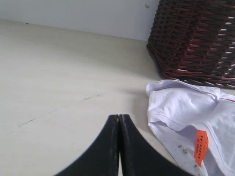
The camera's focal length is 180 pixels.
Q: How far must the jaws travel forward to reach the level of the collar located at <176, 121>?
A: Approx. 21.2 cm
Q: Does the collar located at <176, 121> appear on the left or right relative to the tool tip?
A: Right
